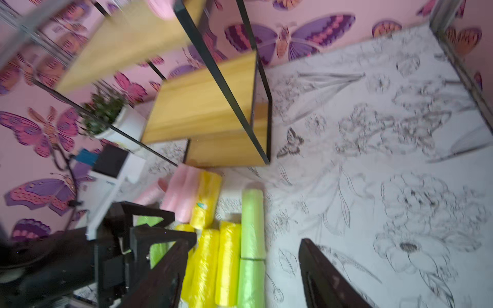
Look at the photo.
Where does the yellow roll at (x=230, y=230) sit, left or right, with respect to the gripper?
left
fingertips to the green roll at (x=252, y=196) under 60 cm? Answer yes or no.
yes
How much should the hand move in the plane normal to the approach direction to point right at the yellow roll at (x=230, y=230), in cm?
left: 2.9, down: 23.1
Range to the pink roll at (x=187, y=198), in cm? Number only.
46.7
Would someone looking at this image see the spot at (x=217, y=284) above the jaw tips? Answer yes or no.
no
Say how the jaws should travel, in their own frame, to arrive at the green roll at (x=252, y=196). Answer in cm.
right: 2.1, down: 17.8, forward: 25.3
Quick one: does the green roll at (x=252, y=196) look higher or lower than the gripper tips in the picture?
higher
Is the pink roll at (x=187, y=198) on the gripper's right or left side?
left
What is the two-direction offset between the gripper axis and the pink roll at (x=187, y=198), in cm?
left: 15.0, down: 22.6
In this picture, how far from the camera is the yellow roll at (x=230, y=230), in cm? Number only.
38.5
